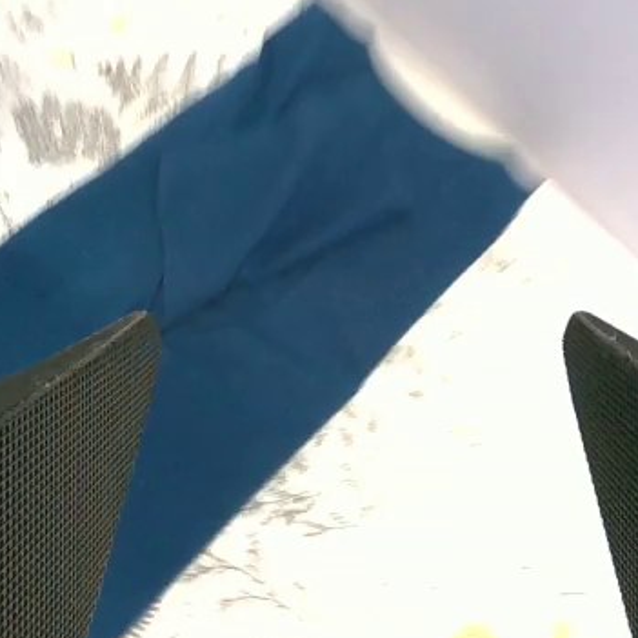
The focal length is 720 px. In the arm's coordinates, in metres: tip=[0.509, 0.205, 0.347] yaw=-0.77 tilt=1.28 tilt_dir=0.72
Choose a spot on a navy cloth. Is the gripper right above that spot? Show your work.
Navy cloth: at (289, 220)
Going straight down, the gripper lands at: (242, 463)
Error right in the image ≈ 0.020 m
Error up in the image ≈ 0.152 m
Image right, in the arm's axes = (cos(yaw), sin(yaw)) = (cos(-0.77), sin(-0.77)) = (0.718, -0.696)
Image up, in the arm's axes = (-sin(yaw), cos(yaw)) = (0.696, 0.718)
Move = error right · image right + error up · image up = 0.020 · (0.718, -0.696) + 0.152 · (0.696, 0.718) = (0.120, 0.095) m
Goal = tip + move = (0.509, 0.205) + (0.120, 0.095) = (0.629, 0.300) m
Distance to move = √(0.120² + 0.095²) = 0.153 m
Lined up (within 0.02 m)? 0.153 ≥ 0.02, so no
